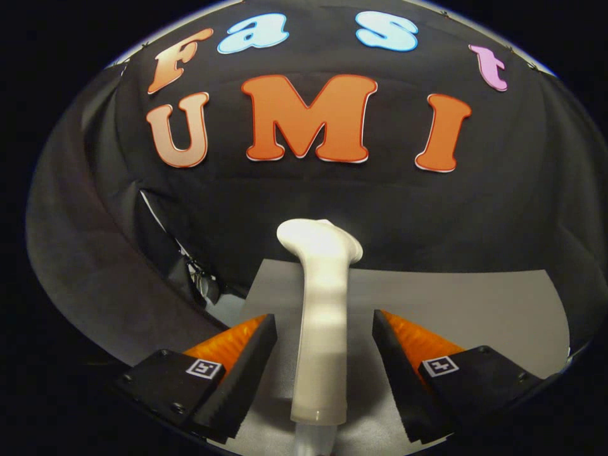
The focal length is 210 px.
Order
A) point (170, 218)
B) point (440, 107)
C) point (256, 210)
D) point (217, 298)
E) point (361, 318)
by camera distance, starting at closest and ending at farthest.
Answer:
point (361, 318)
point (440, 107)
point (256, 210)
point (170, 218)
point (217, 298)

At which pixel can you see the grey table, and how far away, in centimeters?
(472, 304), 17.6 centimeters

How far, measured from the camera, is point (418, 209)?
0.702 meters

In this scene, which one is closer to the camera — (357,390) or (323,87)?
(357,390)

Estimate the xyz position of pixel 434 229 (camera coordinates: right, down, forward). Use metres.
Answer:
(0.540, 0.003, 0.744)

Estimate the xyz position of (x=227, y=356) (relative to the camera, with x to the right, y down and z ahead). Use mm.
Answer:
(-44, 77, 84)

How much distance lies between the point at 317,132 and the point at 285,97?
0.551 feet

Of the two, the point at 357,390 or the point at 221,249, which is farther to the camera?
the point at 221,249

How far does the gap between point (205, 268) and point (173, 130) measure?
86.7 cm

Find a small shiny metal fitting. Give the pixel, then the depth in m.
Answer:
(204, 282), 1.100 m

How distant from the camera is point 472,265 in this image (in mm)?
806

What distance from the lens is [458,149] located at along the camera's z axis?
52.5cm

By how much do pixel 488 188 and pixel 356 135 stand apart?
599 millimetres

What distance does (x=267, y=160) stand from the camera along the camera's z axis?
2.171ft

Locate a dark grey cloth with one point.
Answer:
(86,266)

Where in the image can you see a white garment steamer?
(322, 330)

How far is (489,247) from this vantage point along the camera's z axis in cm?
72.7

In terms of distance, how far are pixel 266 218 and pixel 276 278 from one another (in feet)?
1.958

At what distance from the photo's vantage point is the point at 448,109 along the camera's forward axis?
44.3 cm

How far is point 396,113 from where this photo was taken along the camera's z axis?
0.503m

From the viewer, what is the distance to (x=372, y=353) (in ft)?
0.501
